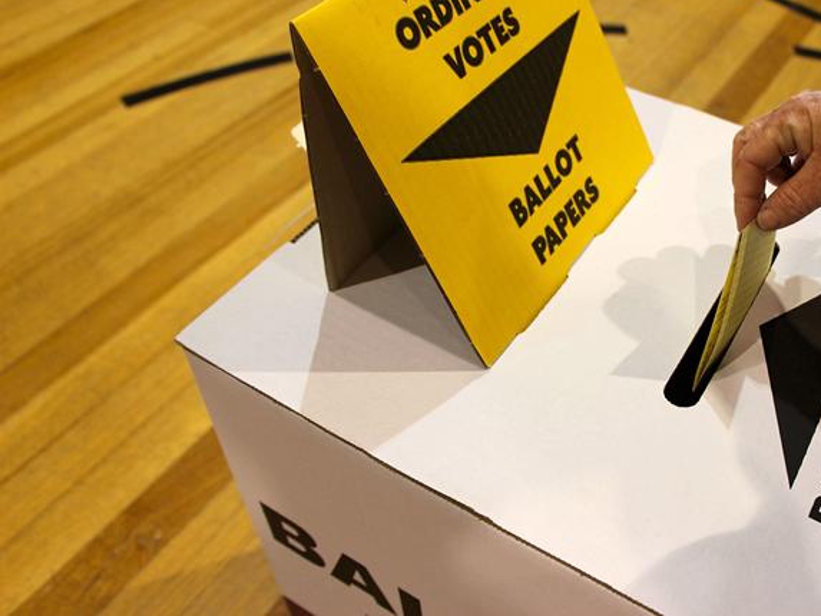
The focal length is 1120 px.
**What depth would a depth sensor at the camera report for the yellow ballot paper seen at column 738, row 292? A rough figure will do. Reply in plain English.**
I'd say 714 millimeters.

